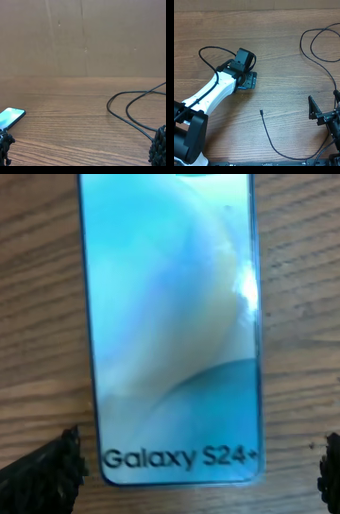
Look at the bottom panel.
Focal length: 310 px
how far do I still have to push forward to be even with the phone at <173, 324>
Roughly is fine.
50 mm.
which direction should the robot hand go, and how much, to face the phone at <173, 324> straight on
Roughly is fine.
13 mm to the left and 23 mm up.
